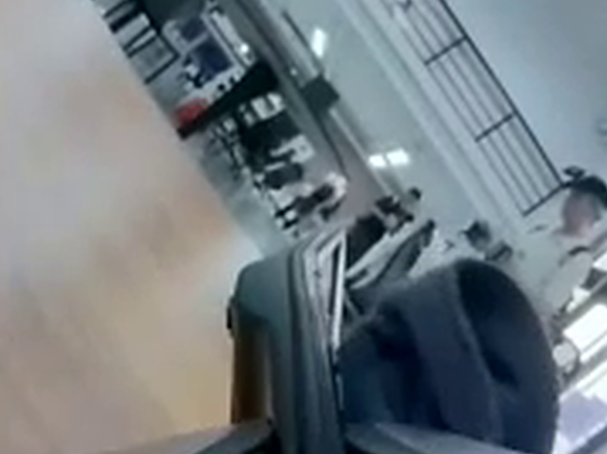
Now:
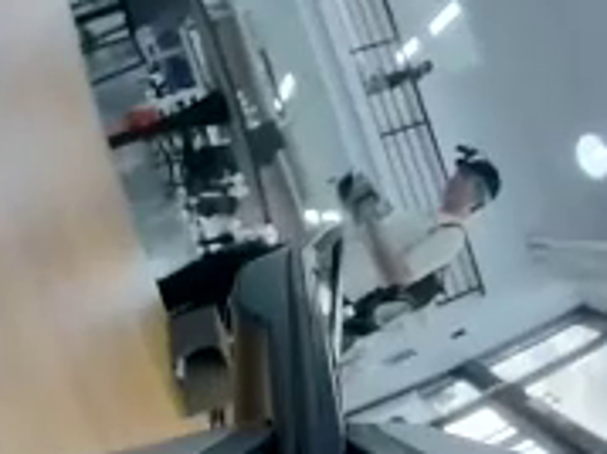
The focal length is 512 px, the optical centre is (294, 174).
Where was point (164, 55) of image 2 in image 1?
[193, 45]
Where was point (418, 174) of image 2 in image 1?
[471, 91]
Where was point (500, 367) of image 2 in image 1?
[602, 261]
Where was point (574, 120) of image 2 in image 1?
out of view
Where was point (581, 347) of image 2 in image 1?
out of view
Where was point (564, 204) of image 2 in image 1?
out of view
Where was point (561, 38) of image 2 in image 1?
out of view
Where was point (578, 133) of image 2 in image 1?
out of view
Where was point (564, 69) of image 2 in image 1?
out of view
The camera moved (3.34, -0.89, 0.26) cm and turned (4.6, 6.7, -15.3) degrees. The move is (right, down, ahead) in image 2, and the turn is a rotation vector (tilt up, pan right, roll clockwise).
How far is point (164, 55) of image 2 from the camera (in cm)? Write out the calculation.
Same point in image 1: (193, 45)
Lens distortion: small
Corrected for the turn = (193, 45) rotated by (-4.6, -6.7, 15.3) degrees = (165, 55)
Shift in x = 165 − 164 = 1 px, too small to triangulate
Depth by eye ≈ 451.2 cm
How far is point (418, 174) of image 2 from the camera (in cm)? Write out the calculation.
Same point in image 1: (471, 91)
Lens distortion: small
Corrected for the turn = (471, 91) rotated by (-4.6, -6.7, 15.3) degrees = (416, 174)
Shift in x = 416 − 418 = -2 px, too small to triangulate
Depth by eye ≈ 654.8 cm
